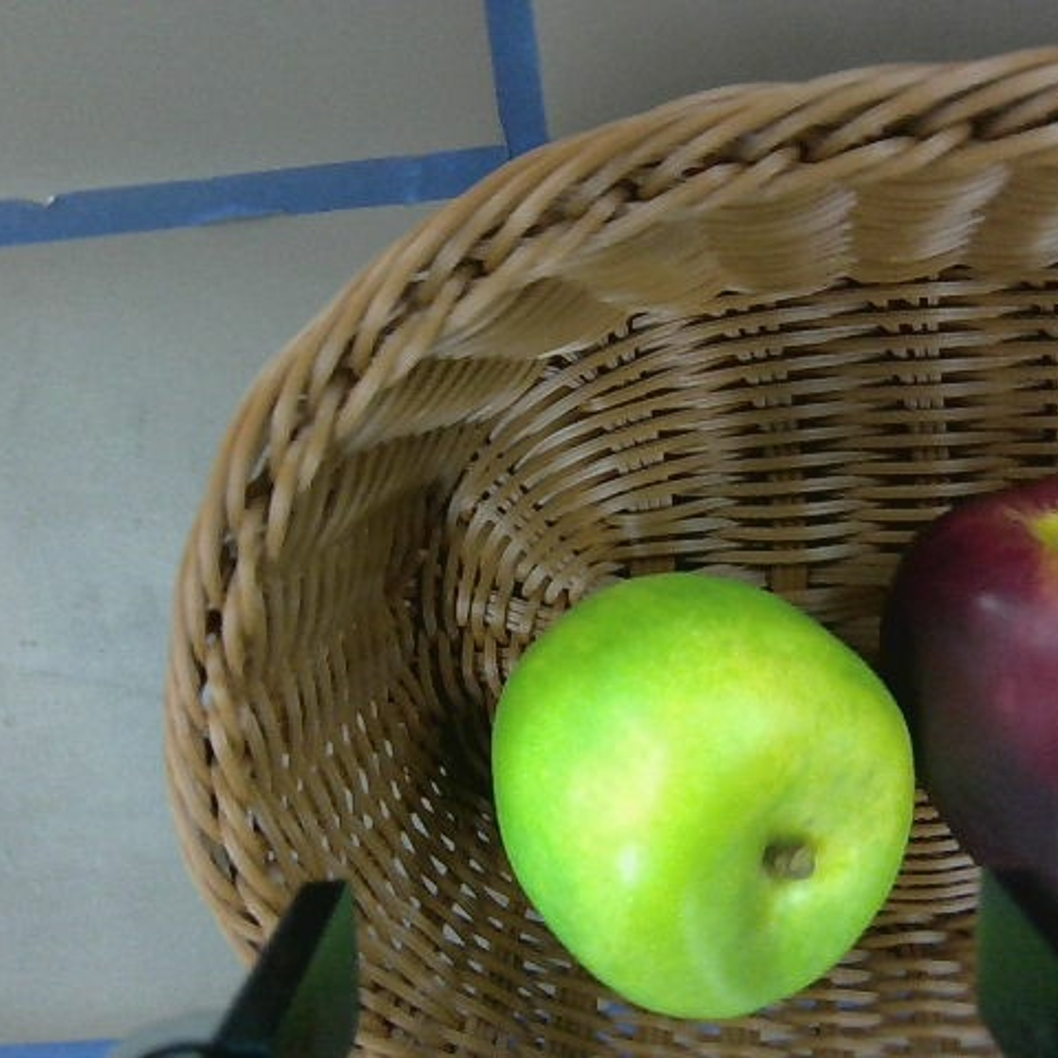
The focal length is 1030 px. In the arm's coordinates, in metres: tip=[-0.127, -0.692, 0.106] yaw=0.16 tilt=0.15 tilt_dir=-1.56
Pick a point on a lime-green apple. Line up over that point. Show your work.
Lime-green apple: pixel (635, 693)
Going straight down, the gripper lands at: (640, 656)
Gap right in the picture: about -0.002 m
Gap up in the picture: about 0.019 m (as if seen from straight overhead; perspective puts the point's pixel below the landing spot)
Picture right, in the arm's axes = (cos(yaw), sin(yaw)) = (cos(0.16), sin(0.16)) = (0.987, 0.159)
Picture up, in the arm's axes = (-sin(yaw), cos(yaw)) = (-0.159, 0.987)
Move = gap right * picture right + gap up * picture up = -0.002 * (0.987, 0.159) + 0.019 * (-0.159, 0.987) = (-0.005, 0.018) m
Goal = tip + move = (-0.127, -0.692) + (-0.005, 0.018) = (-0.132, -0.674) m
Distance to move = sqrt((-0.005)^2 + 0.018^2) = 0.019 m
Lined up before moving (within 0.02 m)? 0.019 < 0.02, so yes
